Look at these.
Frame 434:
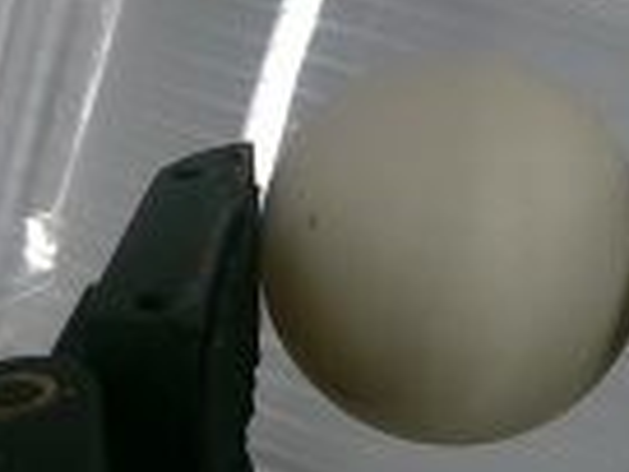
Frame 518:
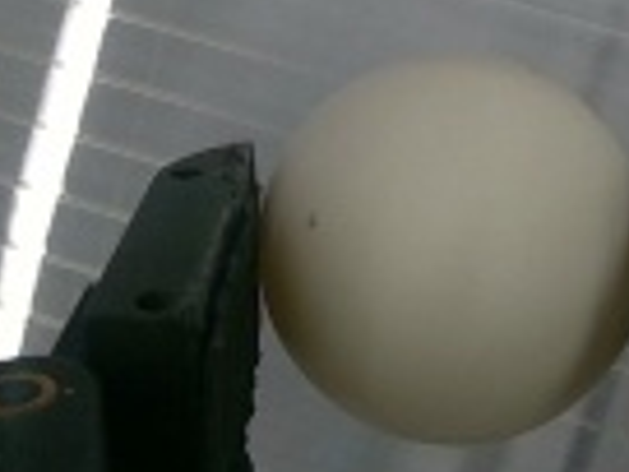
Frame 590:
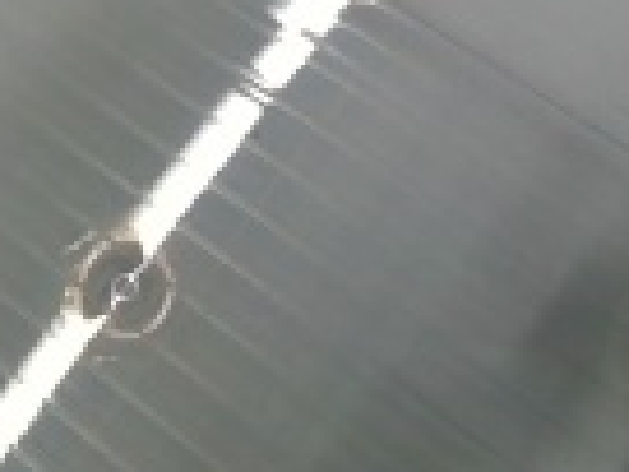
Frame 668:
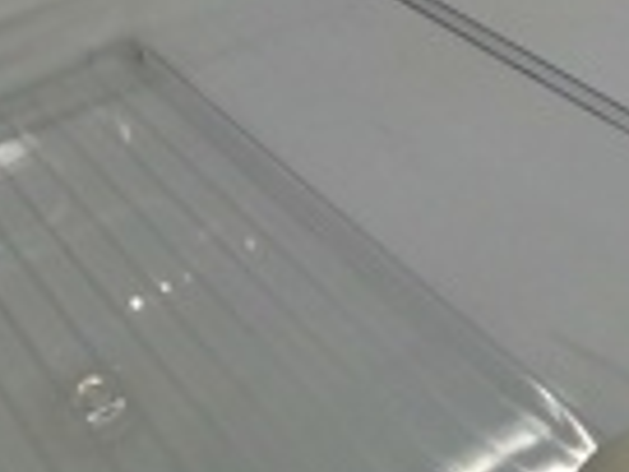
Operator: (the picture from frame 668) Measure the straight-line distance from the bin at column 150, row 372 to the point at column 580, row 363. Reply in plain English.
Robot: Around 95mm, point to point.
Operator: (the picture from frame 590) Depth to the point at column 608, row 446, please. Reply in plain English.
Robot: That's 178mm.
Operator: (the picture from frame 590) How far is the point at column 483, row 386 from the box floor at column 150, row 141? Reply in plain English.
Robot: It's about 80mm.
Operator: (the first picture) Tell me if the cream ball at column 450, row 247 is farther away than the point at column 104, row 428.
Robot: yes
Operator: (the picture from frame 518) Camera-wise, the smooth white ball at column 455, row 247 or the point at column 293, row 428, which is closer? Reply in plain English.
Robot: That's the smooth white ball at column 455, row 247.
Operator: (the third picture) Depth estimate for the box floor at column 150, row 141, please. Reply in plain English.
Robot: 199mm from the camera.
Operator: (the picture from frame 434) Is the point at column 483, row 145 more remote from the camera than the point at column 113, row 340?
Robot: yes
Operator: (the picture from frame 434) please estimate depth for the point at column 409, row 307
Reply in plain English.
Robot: Approximately 93mm.
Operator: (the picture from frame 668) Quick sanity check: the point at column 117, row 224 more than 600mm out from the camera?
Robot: no
